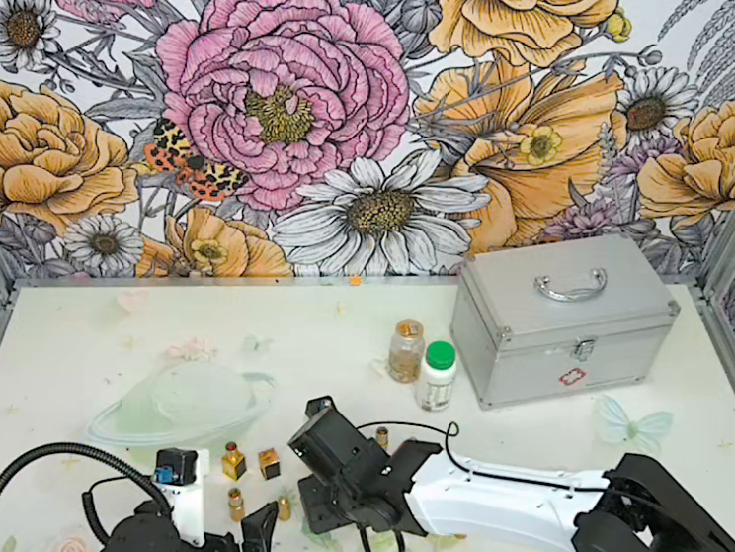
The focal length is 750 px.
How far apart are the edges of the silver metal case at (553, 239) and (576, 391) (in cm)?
21.7
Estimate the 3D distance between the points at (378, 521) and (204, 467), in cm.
17.4
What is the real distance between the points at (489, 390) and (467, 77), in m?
0.424
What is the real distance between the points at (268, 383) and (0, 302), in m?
0.507
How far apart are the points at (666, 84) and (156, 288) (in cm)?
82.9
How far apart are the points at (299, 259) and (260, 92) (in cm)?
31.0
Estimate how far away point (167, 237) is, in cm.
120.9
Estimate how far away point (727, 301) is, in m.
1.265
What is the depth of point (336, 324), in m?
1.182
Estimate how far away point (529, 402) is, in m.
1.096
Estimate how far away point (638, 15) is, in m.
0.940
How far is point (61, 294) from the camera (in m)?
1.251
